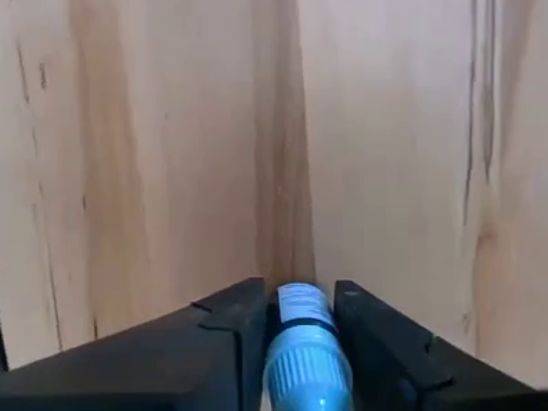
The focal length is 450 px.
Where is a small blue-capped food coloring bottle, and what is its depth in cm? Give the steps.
Position in the image: (305, 359)
Opposite edges: (263, 374), (352, 374)
Span in pixels = 352 - 263 = 89 px
Actual span ≈ 1.6 cm
Distance from the camera = focal length · actual span / span in pixels = 450 · 1.6 / 89 = 8.1 cm
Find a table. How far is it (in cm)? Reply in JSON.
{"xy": [544, 179], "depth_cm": 9.9}
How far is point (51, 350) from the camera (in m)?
0.130
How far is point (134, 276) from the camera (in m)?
0.120
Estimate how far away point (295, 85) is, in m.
0.104
